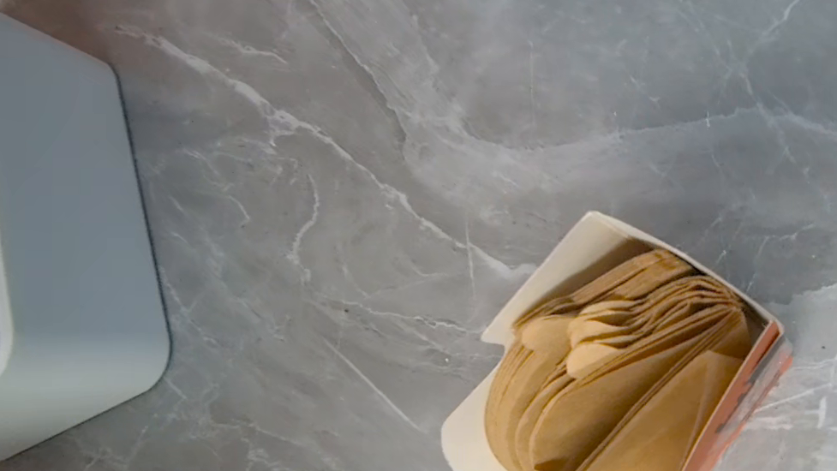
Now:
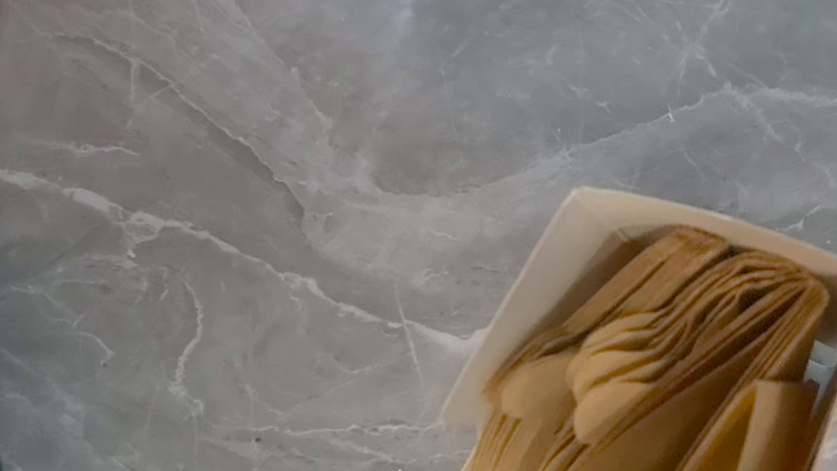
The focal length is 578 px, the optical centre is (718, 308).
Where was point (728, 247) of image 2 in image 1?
[690, 268]
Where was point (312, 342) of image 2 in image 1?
[396, 244]
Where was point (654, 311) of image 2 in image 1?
[632, 300]
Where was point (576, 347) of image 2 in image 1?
[576, 312]
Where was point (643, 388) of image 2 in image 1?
[615, 351]
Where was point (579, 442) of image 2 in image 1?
[569, 375]
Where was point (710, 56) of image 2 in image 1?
[750, 76]
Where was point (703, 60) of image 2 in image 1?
[744, 78]
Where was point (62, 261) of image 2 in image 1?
[221, 137]
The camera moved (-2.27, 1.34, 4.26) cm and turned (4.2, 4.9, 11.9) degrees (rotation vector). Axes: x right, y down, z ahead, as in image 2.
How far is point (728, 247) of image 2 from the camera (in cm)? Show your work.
Match in image 1: (690, 268)
Lens distortion: small
Corrected for the turn = (690, 268) rotated by (-4.2, -4.9, -11.9) degrees = (637, 322)
Disparity in x = 637 − 728 = -91 px
Pixels from centre = 637 − 718 = -81 px
Depth = (focal length × move right − pixels from centre × move ahead) ÷ disparity = (578 × (-2.27) − (-81) × 4.26) ÷ (-91) = (-1312.06 − (-345.06)) ÷ (-91) = -967 ÷ (-91) = 10.6 cm
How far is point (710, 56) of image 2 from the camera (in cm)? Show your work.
Match in image 1: (750, 76)
Lens distortion: small, but non-square pixels can throw off triangulation
Depth ≈ 21.9 cm
